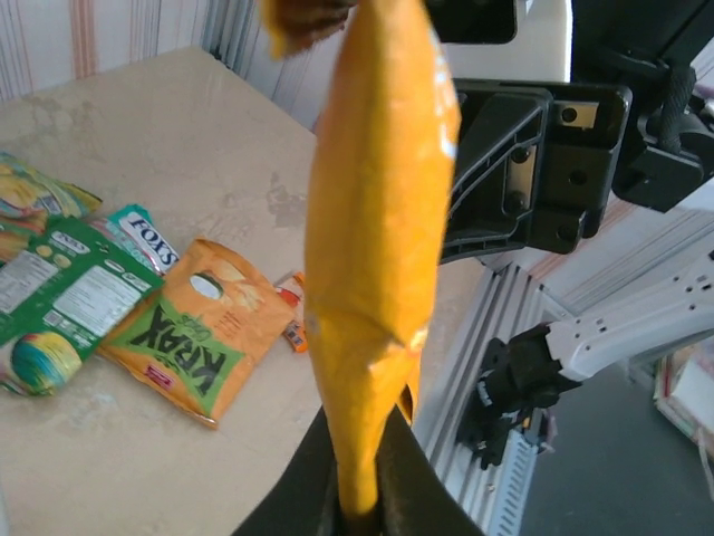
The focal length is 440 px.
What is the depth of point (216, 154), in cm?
69.1
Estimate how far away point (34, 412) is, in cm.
40.2
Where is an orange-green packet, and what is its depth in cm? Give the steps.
Location: (194, 341)
Edge pixels: (156, 390), (245, 260)
Apparent size = √((245 − 156)² + (390 − 260)²) = 158 px
True size ≈ 17.2 cm
Distance = focal length × true size / apparent size = 440 × 17.2 / 158 = 47.9 cm
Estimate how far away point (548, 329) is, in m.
0.54
